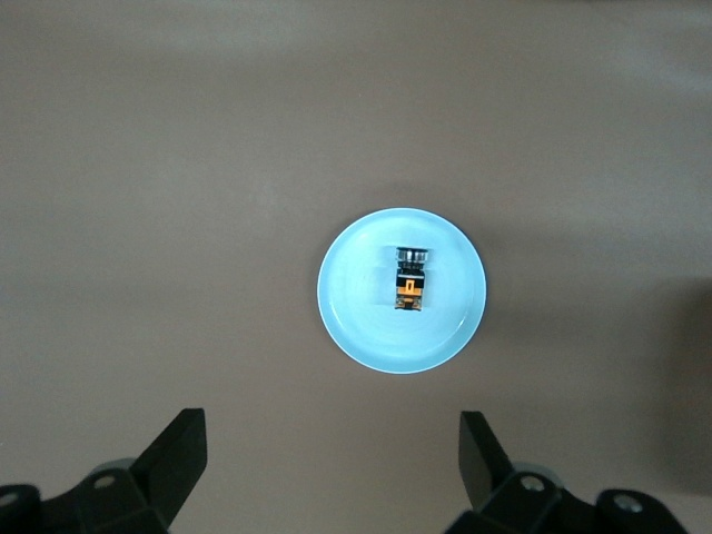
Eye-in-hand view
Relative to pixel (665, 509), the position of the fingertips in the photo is higher.
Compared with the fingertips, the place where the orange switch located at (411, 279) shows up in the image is higher.
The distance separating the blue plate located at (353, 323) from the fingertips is 33.2 centimeters.
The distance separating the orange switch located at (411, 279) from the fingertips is 30.6 centimeters.
